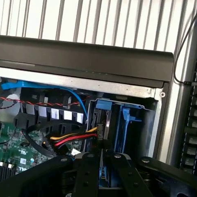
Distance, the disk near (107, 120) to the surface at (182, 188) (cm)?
10.8 cm
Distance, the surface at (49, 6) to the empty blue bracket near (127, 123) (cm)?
31.3 cm
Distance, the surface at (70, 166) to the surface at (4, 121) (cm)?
31.6 cm
